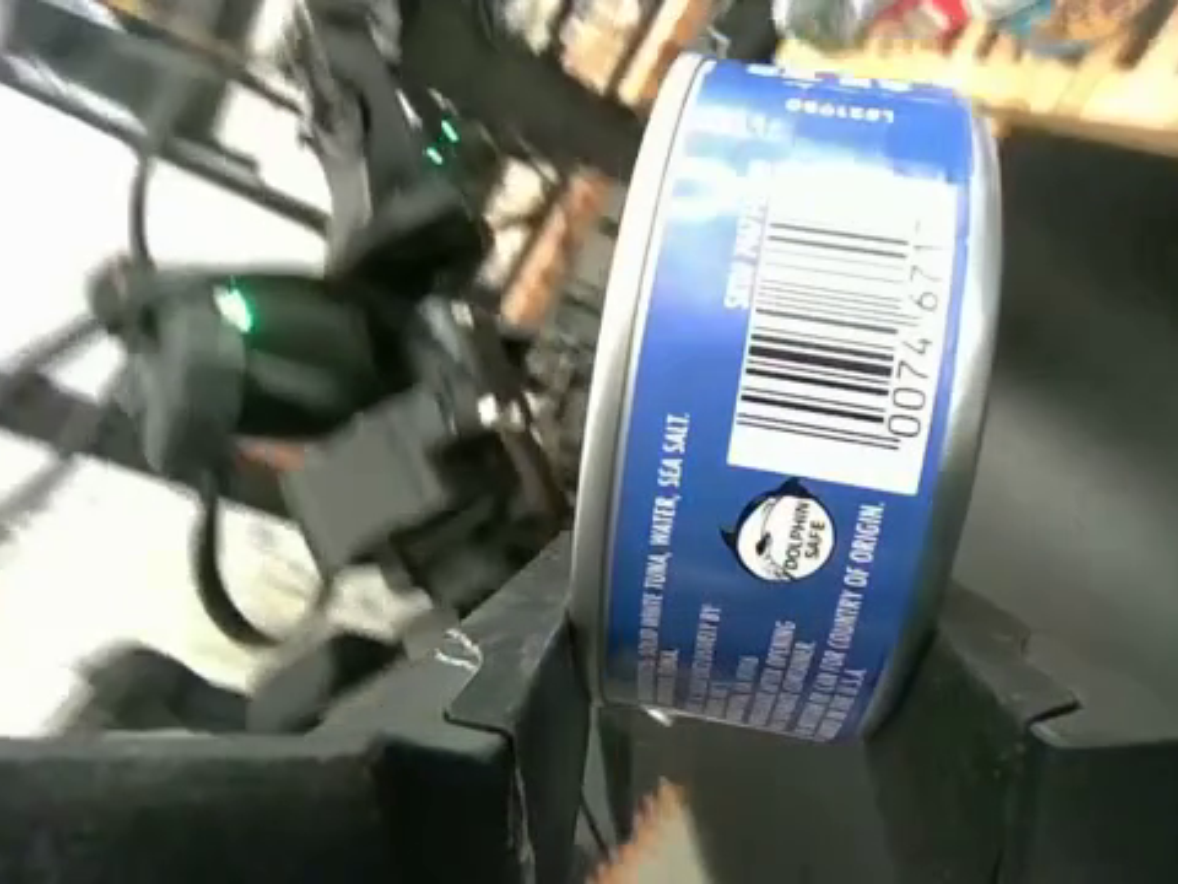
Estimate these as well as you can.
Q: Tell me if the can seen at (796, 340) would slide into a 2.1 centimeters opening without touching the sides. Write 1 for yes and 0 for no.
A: 0
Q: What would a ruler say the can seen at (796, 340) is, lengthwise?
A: 7.1 centimeters.
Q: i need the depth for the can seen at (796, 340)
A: The can seen at (796, 340) sits about 7.4 centimeters away.
